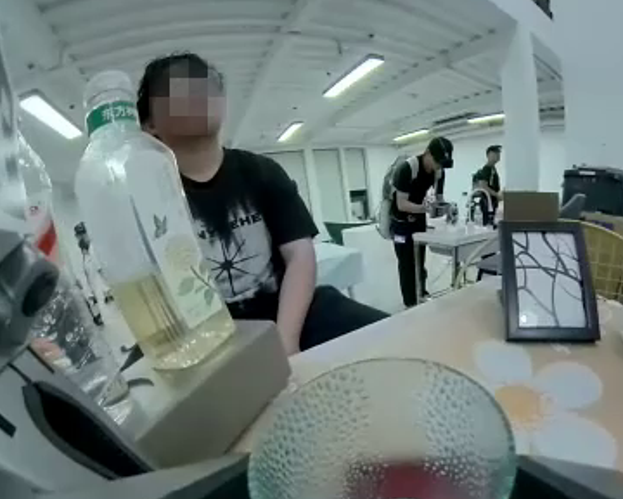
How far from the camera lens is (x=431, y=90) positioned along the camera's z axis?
346.7 centimetres

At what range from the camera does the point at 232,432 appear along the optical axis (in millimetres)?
176

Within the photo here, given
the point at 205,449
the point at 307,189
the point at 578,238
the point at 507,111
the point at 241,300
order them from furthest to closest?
the point at 307,189, the point at 507,111, the point at 241,300, the point at 578,238, the point at 205,449

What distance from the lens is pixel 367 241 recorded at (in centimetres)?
359.5

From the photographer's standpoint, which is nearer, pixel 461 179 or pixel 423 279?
pixel 423 279

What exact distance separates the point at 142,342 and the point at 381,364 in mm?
194

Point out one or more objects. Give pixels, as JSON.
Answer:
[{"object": "clear dimpled glass cup", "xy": [381, 463]}]

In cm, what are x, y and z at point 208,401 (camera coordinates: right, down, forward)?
(-7.9, 10.1, 16.8)

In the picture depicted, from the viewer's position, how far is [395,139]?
5111mm

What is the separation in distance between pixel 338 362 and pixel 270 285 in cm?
44.1

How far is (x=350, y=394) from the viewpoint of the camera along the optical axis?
92 millimetres

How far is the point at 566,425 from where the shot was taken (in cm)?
9.8

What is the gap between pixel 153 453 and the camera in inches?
4.90

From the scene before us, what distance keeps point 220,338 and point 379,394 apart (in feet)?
0.53

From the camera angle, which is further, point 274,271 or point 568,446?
point 274,271

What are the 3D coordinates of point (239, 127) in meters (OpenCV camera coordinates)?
(-1.212, -2.010, 4.465)

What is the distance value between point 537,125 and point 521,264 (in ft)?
7.67

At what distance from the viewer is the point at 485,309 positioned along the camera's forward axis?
0.970ft
